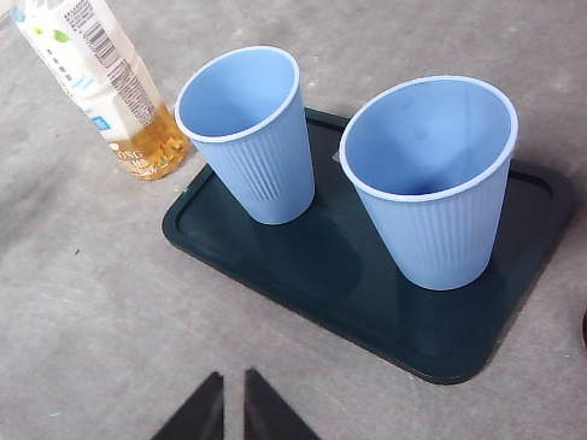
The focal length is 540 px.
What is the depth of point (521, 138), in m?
0.38
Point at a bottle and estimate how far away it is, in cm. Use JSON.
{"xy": [59, 10], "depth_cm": 35.2}
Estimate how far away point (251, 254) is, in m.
0.40
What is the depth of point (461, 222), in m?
0.27
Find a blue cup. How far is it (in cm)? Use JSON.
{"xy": [239, 109], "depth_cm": 38.5}
